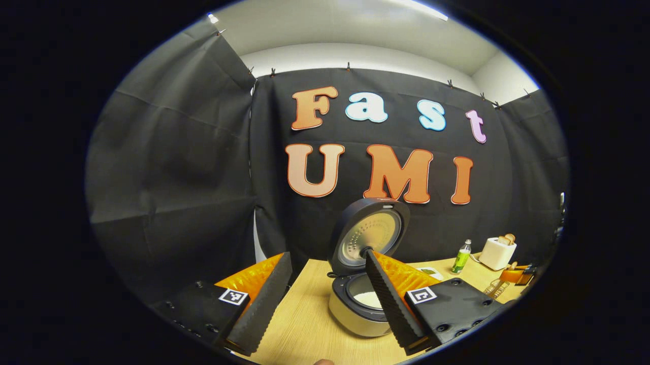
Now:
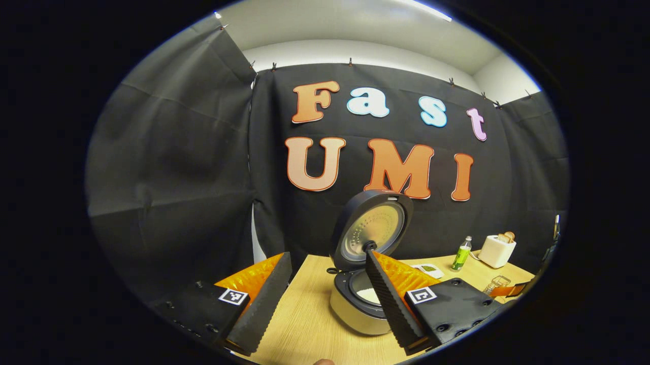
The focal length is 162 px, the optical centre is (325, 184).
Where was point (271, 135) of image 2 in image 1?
[272, 142]
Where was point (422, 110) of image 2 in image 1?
[421, 114]
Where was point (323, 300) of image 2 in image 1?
[322, 303]
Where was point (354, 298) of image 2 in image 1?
[351, 302]
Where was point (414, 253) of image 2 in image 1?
[413, 257]
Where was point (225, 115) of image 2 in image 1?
[225, 122]
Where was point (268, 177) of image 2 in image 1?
[269, 183]
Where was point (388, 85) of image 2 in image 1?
[386, 89]
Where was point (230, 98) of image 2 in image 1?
[230, 105]
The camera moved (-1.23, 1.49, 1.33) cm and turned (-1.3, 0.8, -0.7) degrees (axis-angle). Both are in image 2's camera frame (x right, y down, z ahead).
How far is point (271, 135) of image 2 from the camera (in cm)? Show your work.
Match in image 1: (272, 142)
Lens distortion: too large to triangulate
Depth ≈ 89.6 cm
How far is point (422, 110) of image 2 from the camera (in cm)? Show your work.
Match in image 1: (421, 114)
Lens distortion: too large to triangulate
Depth ≈ 72.4 cm
